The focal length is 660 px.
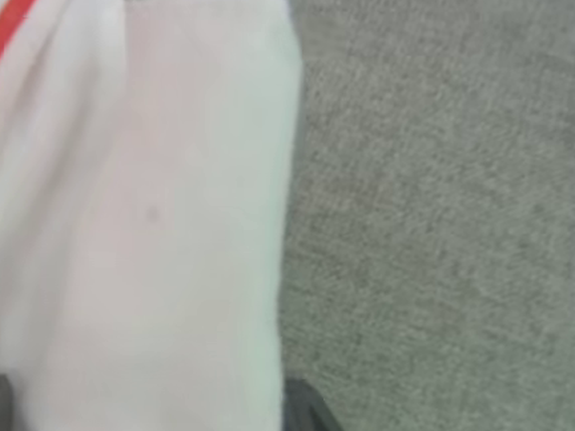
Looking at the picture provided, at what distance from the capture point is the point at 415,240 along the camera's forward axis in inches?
4.37

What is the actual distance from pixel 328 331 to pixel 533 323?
31 millimetres

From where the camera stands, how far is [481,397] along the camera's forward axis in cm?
10.2

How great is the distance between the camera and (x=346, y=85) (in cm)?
12.1

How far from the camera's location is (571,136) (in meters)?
0.125

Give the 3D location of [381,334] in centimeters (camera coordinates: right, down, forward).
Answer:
(1.4, 1.8, 10.3)

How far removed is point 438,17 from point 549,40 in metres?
0.020

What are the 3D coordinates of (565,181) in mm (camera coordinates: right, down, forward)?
(44, -5, 121)

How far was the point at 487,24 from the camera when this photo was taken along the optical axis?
13.3 centimetres

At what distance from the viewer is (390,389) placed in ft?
0.328

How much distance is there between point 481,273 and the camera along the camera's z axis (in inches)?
4.36

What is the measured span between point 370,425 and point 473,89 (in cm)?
6.2

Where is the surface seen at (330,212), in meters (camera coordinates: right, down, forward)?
(0.006, 0.000, 0.110)

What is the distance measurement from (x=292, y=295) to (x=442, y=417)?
0.027 m

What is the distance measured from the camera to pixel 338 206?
111 mm

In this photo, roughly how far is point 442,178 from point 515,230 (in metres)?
0.014

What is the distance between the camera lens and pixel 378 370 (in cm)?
10.1
